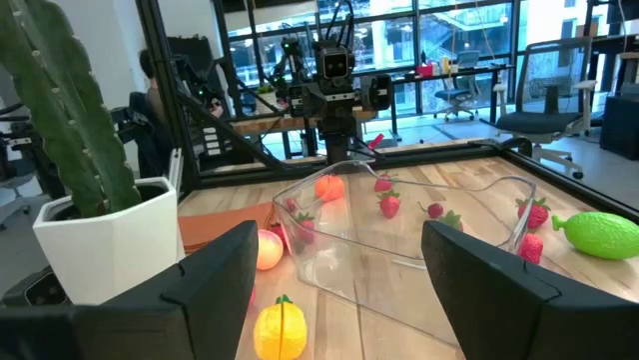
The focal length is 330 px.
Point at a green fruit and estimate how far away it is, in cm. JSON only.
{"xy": [602, 234], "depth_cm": 35.7}
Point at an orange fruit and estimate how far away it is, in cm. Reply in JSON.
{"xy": [329, 184], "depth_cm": 50.6}
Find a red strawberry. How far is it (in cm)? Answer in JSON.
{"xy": [540, 209], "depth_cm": 44.7}
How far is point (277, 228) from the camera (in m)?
0.496
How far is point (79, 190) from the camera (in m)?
0.335
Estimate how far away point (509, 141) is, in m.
0.725
